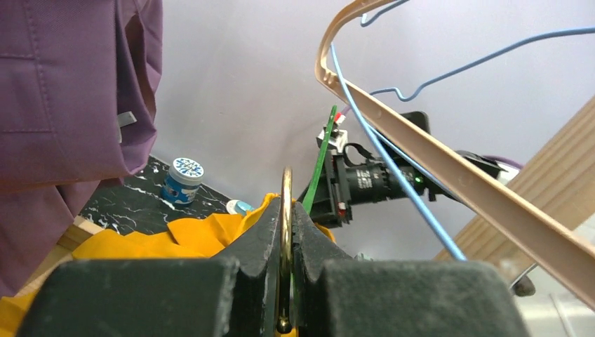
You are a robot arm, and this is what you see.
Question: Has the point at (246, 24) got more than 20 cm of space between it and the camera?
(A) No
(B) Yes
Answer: B

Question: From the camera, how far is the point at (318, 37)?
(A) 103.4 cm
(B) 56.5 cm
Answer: B

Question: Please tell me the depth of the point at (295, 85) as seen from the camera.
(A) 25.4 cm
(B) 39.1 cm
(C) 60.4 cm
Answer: C

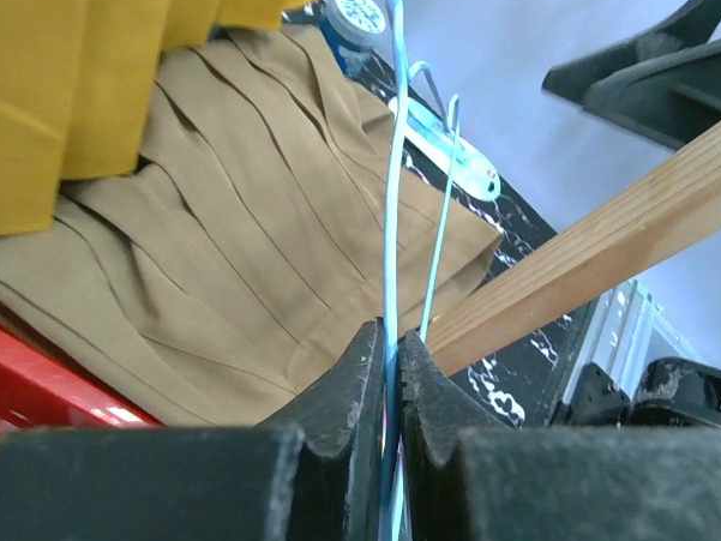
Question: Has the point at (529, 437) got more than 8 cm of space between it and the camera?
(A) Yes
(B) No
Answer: B

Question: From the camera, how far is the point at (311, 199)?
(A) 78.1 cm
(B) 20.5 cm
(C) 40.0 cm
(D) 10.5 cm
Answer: C

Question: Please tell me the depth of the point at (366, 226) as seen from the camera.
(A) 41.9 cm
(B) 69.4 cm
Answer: A

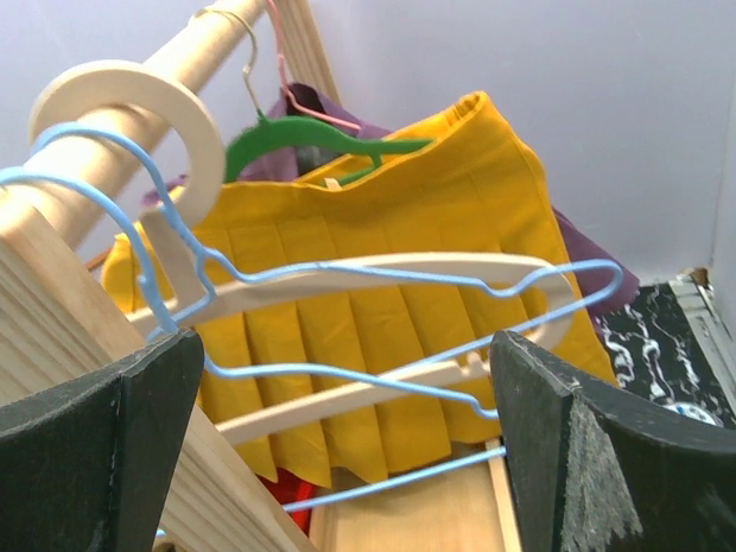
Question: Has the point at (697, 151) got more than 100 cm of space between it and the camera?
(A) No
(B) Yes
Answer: A

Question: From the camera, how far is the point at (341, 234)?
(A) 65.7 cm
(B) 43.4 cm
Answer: B

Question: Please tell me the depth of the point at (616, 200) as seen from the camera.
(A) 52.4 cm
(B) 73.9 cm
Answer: B

